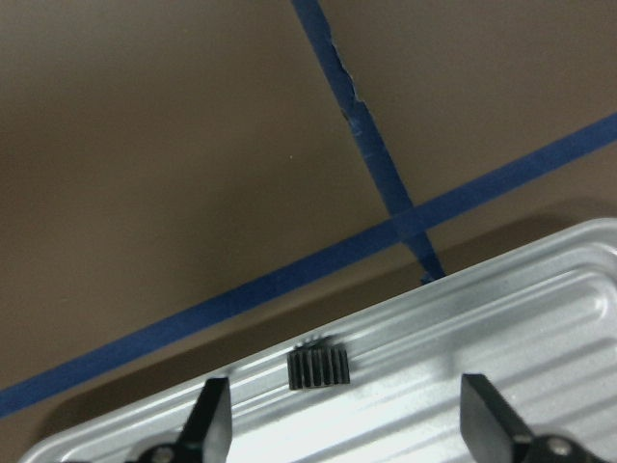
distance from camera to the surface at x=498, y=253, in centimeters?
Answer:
~17 cm
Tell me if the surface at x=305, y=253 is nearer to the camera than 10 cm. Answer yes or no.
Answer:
no
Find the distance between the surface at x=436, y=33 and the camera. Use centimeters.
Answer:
~18 cm
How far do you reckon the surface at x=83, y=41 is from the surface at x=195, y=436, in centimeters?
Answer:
~17 cm
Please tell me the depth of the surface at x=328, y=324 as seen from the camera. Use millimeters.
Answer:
~159 mm
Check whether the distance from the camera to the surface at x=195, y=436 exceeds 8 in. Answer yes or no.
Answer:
no
